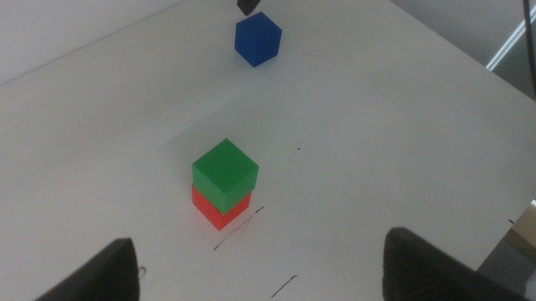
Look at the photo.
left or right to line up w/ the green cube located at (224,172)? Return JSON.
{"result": "left"}
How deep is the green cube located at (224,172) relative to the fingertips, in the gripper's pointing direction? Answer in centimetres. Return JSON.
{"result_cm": 28.1}
